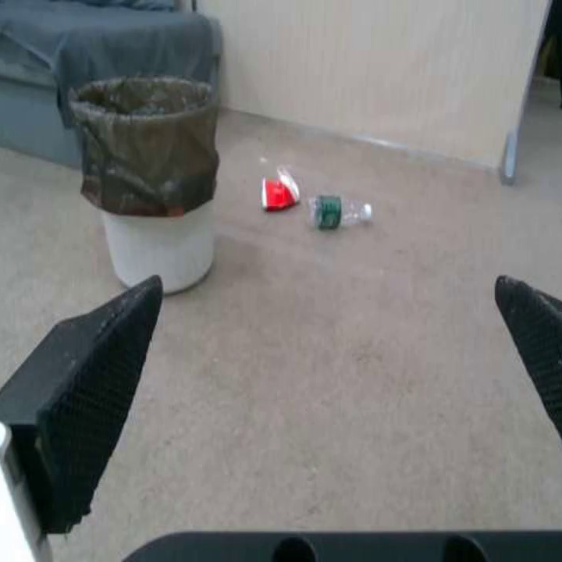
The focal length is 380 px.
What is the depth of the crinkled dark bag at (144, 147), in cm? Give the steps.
True size ≈ 20.7 cm
Edge pixels: (82, 149), (213, 145)
Size in pixels = √((213 - 82)² + (149 - 145)²) = 131 px
Distance from the camera = focal length × true size / size in pixels = 380 × 20.7 / 131 = 60.0 cm
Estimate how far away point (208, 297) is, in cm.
68.8
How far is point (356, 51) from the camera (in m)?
1.44
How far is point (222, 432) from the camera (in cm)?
47.4
